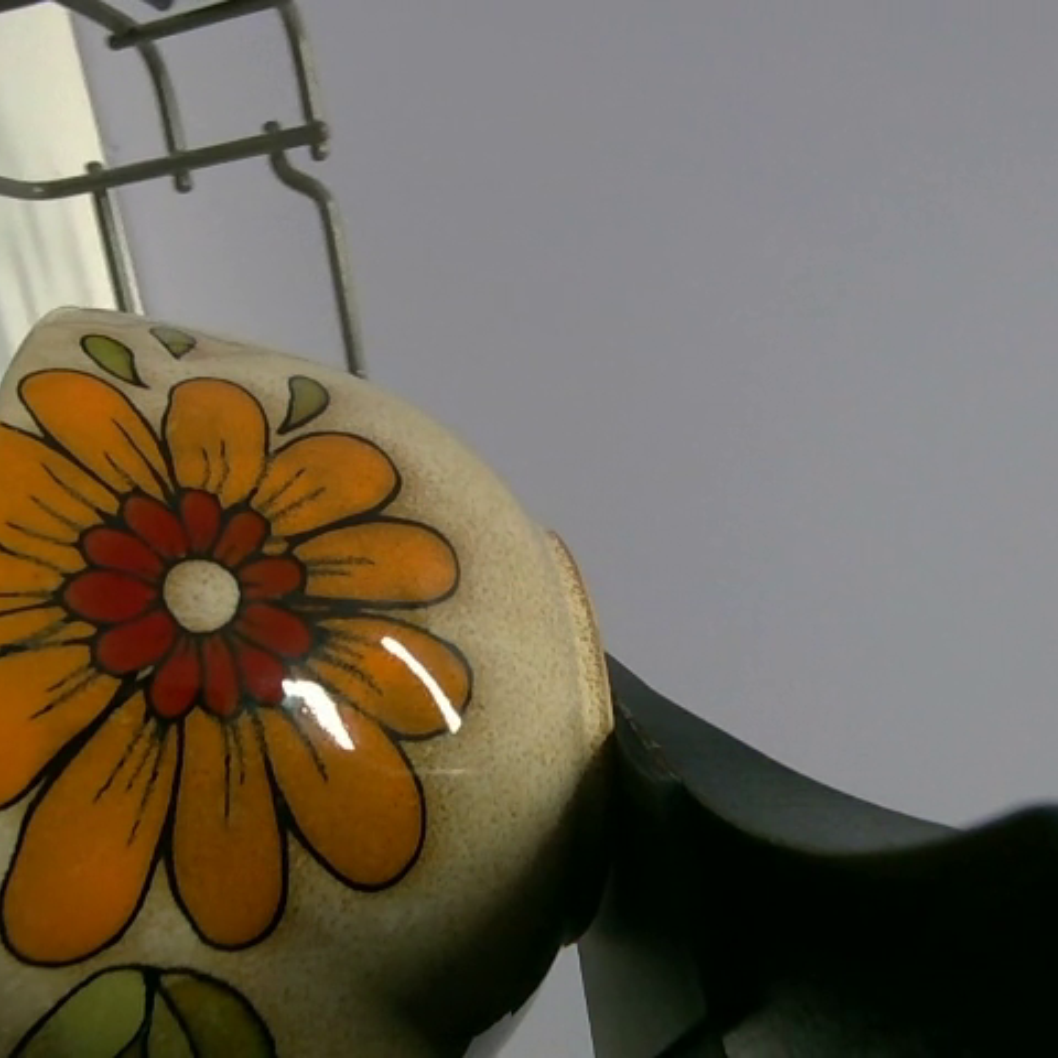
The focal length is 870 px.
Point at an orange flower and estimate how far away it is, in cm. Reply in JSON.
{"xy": [181, 660], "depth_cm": 7.4}
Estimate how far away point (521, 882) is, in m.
0.081
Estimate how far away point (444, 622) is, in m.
0.084
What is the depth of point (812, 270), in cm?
25.7
